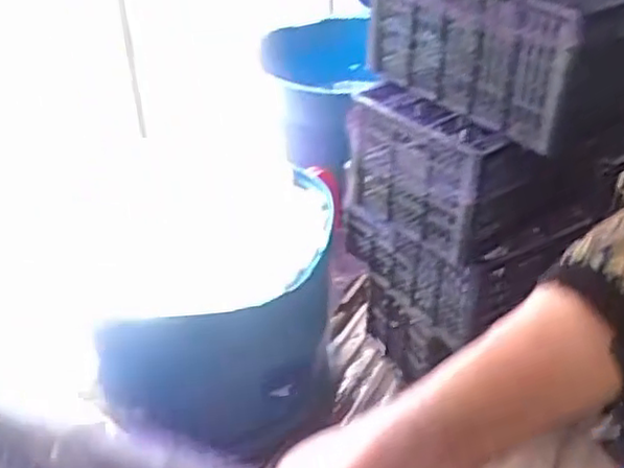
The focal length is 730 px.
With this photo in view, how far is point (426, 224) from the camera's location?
121.6 cm

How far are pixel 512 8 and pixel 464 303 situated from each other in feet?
1.789

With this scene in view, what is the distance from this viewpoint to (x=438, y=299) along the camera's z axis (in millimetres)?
1353

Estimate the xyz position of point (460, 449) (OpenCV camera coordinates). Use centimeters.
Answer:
(7.1, 10.4, 34.3)

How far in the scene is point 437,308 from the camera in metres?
1.359

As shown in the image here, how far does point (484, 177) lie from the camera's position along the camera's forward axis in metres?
1.092

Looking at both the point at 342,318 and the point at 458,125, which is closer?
the point at 458,125

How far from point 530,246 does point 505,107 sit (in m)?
0.265

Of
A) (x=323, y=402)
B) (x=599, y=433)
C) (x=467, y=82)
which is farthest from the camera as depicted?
(x=323, y=402)

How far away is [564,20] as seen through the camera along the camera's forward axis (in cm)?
97.4

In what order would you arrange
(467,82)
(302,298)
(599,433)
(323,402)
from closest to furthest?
(599,433), (467,82), (302,298), (323,402)

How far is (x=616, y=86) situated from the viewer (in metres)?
1.086

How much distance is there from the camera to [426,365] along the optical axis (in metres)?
1.446

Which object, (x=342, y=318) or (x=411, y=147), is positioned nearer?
(x=411, y=147)

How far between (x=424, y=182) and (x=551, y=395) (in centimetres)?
84.4

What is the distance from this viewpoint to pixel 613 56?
3.410ft

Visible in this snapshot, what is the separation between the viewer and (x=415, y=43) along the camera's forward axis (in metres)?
1.197

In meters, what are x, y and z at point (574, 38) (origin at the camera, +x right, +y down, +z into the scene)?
(0.346, -0.259, 0.957)

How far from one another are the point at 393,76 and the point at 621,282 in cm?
89.2

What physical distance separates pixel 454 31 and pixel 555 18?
16.5 centimetres

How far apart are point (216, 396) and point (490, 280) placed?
0.520 metres

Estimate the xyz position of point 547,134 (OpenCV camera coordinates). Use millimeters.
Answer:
(339, -144, 1042)

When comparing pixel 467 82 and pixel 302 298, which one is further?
pixel 302 298
